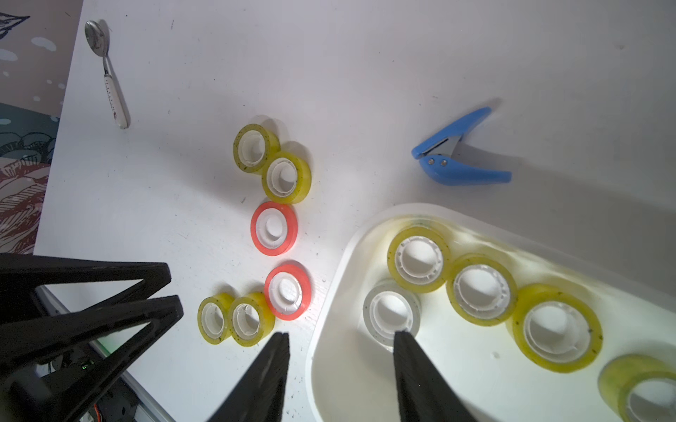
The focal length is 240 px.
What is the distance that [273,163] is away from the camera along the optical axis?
0.779 ft

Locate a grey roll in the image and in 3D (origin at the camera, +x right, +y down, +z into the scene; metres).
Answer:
(391, 313), at (0.047, 0.087, 0.210)

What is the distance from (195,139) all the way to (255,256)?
0.159 metres

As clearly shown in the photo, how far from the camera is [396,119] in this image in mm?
212

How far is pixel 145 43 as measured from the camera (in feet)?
1.085

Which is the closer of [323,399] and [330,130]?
[323,399]

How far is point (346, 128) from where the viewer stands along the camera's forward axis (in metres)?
0.227

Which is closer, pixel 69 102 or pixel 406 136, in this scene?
pixel 406 136

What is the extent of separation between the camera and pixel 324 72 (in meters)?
0.237

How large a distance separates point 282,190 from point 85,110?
39.4 centimetres

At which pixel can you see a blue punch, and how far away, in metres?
(461, 172), 0.174 metres

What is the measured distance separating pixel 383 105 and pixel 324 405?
0.228m

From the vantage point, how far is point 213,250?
28.3 cm

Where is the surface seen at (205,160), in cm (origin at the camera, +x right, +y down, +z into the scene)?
(-16.1, -5.4, 28.9)

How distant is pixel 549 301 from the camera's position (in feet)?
0.524

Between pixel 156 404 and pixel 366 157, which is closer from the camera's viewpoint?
pixel 366 157

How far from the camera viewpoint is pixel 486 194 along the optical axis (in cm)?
18.7

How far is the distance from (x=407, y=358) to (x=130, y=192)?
0.415 meters

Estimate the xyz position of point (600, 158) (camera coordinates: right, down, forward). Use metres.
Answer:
(0.182, -0.033, 0.164)
